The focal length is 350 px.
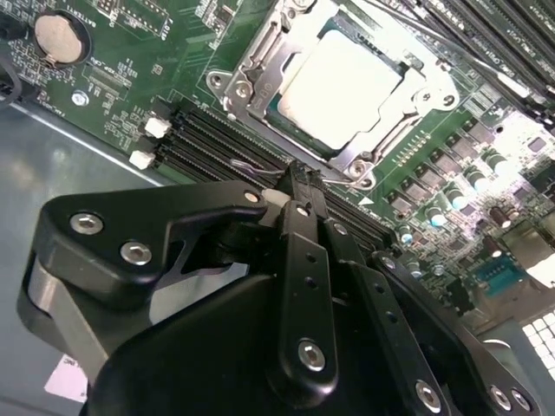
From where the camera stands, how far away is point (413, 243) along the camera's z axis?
209 millimetres

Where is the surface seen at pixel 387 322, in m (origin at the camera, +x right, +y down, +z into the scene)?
(0.026, 0.027, 0.080)

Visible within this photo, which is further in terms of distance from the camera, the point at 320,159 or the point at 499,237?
the point at 499,237

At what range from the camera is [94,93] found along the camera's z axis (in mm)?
167

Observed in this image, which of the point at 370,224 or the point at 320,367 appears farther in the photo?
the point at 370,224

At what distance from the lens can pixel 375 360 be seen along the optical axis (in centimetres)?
7.3

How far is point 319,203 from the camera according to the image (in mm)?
137

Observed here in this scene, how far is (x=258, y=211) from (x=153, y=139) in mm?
83

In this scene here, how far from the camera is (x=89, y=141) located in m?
0.18

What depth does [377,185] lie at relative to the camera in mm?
188

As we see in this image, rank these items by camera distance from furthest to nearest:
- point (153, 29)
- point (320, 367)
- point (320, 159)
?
1. point (320, 159)
2. point (153, 29)
3. point (320, 367)

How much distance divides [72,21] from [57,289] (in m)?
0.13

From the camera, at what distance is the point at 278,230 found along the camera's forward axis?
11.0 cm

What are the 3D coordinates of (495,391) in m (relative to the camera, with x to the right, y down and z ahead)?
(0.050, 0.043, 0.078)

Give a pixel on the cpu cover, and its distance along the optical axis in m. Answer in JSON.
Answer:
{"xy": [283, 66], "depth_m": 0.149}

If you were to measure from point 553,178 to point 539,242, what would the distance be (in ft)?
0.11

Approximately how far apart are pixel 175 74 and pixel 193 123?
0.078 ft

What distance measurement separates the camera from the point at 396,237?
203 mm
